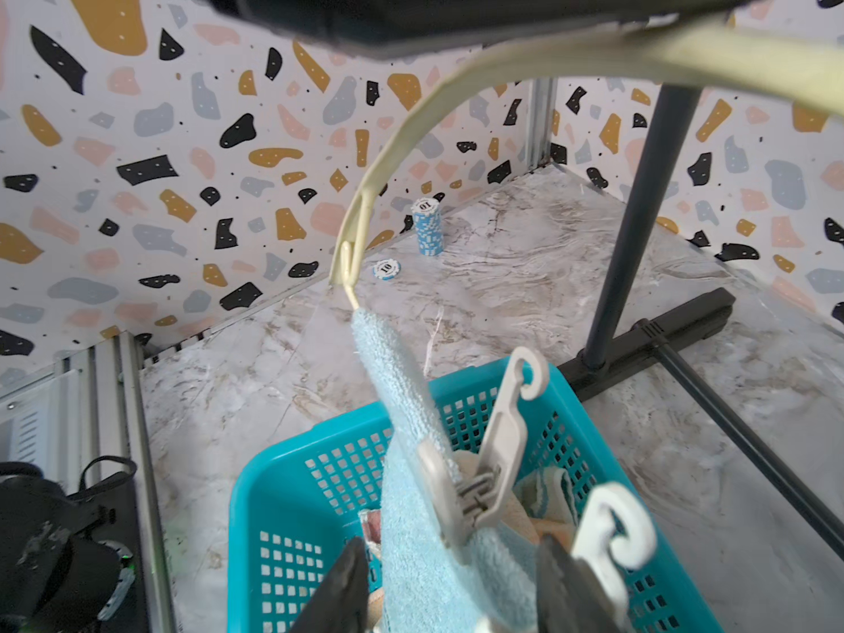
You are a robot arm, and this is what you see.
<question>Lateral offset direction of the teal basket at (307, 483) relative to the TCP: left or right?
Options: right | left</question>
<answer>left</answer>
<question>How far forward, along the gripper's axis, is the teal basket from the tips of the jaws?
Options: 25.4 inches | 10.2 inches | 6.4 inches | 16.1 inches</question>
<answer>6.4 inches</answer>
